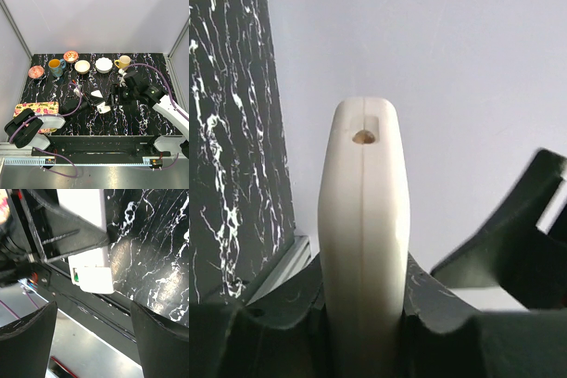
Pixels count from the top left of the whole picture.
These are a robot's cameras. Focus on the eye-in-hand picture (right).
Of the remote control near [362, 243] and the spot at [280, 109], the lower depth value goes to the remote control near [362, 243].
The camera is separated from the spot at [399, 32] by 667 mm.
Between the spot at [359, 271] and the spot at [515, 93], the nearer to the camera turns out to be the spot at [359, 271].
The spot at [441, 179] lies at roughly 722 mm from the camera.
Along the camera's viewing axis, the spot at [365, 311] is 71 mm out.
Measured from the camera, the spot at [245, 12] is 506 mm away.
